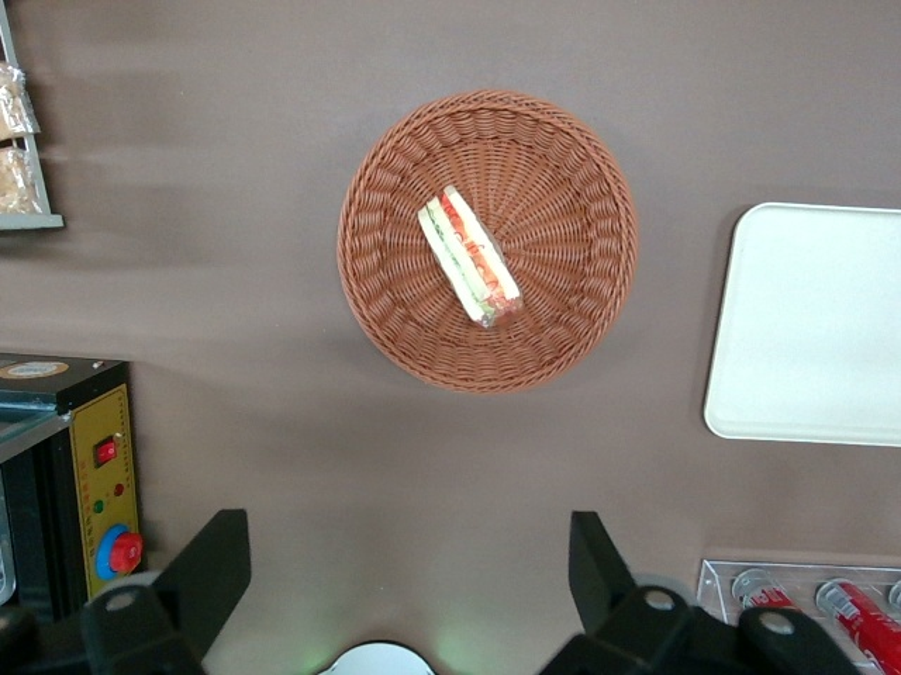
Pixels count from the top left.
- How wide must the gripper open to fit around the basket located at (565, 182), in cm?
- About 29.2 centimeters.
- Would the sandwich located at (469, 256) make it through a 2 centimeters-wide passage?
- Nope
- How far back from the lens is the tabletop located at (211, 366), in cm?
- 62.3 centimeters, roughly.
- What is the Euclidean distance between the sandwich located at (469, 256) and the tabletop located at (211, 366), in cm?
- 33.4 centimeters or so.
